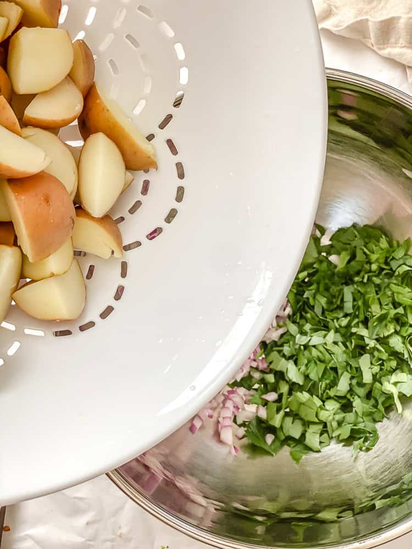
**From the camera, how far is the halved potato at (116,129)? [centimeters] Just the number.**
44.4

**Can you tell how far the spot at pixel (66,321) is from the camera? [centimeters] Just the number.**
44.5

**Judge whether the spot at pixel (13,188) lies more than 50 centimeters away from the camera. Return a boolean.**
False

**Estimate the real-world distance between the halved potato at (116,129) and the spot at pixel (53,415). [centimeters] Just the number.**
14.7

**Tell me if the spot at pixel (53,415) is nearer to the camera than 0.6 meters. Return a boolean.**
True

